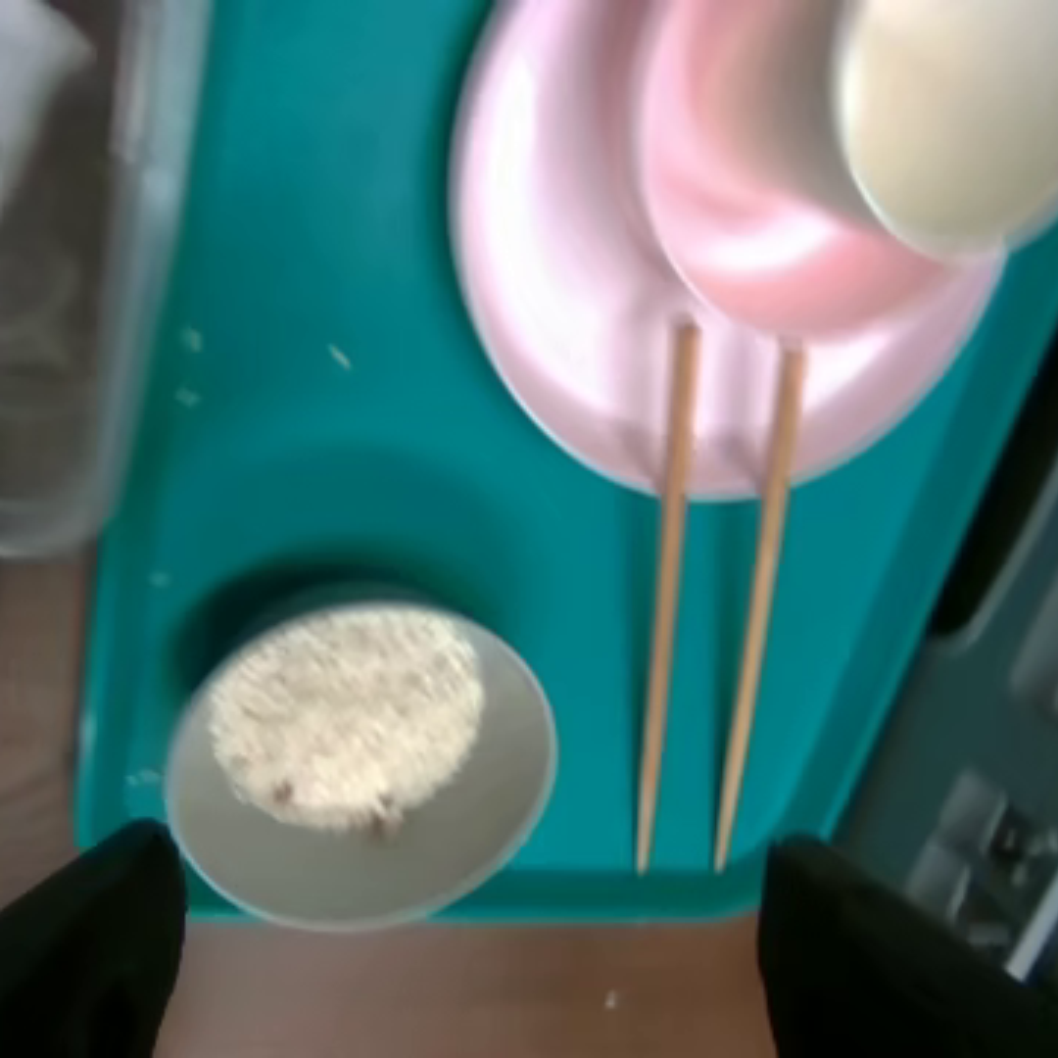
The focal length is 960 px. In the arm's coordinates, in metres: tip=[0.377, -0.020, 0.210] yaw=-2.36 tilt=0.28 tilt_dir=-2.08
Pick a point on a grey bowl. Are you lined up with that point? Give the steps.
Grey bowl: at (312, 880)
Where the gripper would land: (284, 387)
Offset right in the picture ≈ -0.003 m
Offset up in the picture ≈ -0.162 m
Picture right, in the arm's axes = (cos(yaw), sin(yaw)) = (cos(-2.36), sin(-2.36)) = (-0.710, -0.704)
Picture up, in the arm's axes = (-sin(yaw), cos(yaw)) = (0.704, -0.710)
Move = offset right * picture right + offset up * picture up = -0.003 * (-0.710, -0.704) + (-0.162) * (0.704, -0.710) = (-0.112, 0.117) m
New position = tip + move = (0.377, -0.020) + (-0.112, 0.117) = (0.265, 0.097) m
Length of the move = sqrt((-0.112)^2 + 0.117^2) = 0.162 m
Lined up (within 0.02 m)? 0.162 >= 0.02, so no
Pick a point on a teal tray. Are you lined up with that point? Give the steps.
Teal tray: at (345, 456)
Where the gripper would land: (284, 387)
Offset right in the picture ≈ 0.018 m
Offset up in the picture ≈ -0.023 m
Picture right, in the arm's axes = (cos(yaw), sin(yaw)) = (cos(-2.36), sin(-2.36)) = (-0.710, -0.704)
Picture up, in the arm's axes = (-sin(yaw), cos(yaw)) = (0.704, -0.710)
Move = offset right * picture right + offset up * picture up = 0.018 * (-0.710, -0.704) + (-0.023) * (0.704, -0.710) = (-0.029, 0.004) m
New position = tip + move = (0.377, -0.020) + (-0.029, 0.004) = (0.348, -0.016) m
Length of the move = sqrt((-0.029)^2 + 0.004^2) = 0.029 m
Lined up (within 0.02 m)? 0.029 >= 0.02, so no
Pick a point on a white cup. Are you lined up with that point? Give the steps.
White cup: at (921, 113)
Where the gripper would land: (284, 387)
Offset right in the picture ≈ 0.172 m
Offset up in the picture ≈ 0.078 m
Picture right, in the arm's axes = (cos(yaw), sin(yaw)) = (cos(-2.36), sin(-2.36)) = (-0.710, -0.704)
Picture up, in the arm's axes = (-sin(yaw), cos(yaw)) = (0.704, -0.710)
Move = offset right * picture right + offset up * picture up = 0.172 * (-0.710, -0.704) + 0.078 * (0.704, -0.710) = (-0.067, -0.176) m
New position = tip + move = (0.377, -0.020) + (-0.067, -0.176) = (0.310, -0.196) m
Length of the move = sqrt((-0.067)^2 + (-0.176)^2) = 0.188 m
Lined up (within 0.02 m)? 0.188 >= 0.02, so no
